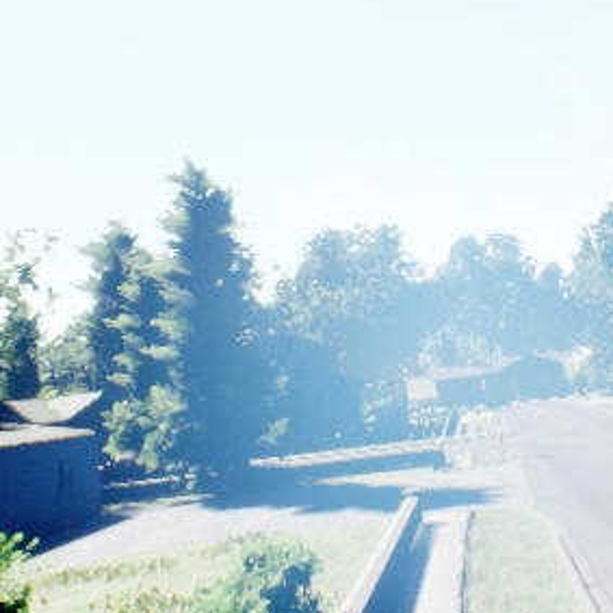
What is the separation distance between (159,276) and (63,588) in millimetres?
18013

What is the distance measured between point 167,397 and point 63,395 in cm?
4902

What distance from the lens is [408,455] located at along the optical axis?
34.0 meters

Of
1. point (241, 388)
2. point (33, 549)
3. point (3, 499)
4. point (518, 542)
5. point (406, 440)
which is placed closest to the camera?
point (518, 542)

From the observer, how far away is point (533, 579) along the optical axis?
12.6 meters

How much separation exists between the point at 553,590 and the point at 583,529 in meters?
4.94

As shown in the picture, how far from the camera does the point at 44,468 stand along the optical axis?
30.4 m

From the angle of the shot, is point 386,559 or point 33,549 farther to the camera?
point 33,549

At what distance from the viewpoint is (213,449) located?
3362cm

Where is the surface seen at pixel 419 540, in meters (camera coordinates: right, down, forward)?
(2.92, 5.70, 17.37)

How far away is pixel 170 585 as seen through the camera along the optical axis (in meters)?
17.2

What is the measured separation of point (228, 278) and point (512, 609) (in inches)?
1049

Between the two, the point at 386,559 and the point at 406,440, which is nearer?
the point at 386,559

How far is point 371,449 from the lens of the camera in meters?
46.5

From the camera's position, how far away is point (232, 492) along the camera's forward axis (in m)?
34.2

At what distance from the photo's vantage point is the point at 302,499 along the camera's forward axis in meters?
28.6

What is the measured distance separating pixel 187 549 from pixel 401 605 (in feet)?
34.8

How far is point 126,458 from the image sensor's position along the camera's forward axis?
49.0 meters

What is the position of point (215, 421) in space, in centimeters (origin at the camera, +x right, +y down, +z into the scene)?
(-370, 508, 3372)

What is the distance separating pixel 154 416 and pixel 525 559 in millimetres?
23355

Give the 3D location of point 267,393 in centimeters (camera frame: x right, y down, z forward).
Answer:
(-150, 411, 3561)

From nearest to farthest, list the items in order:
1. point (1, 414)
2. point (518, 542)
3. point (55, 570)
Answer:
point (518, 542), point (55, 570), point (1, 414)

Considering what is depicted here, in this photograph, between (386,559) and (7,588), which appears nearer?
(7,588)
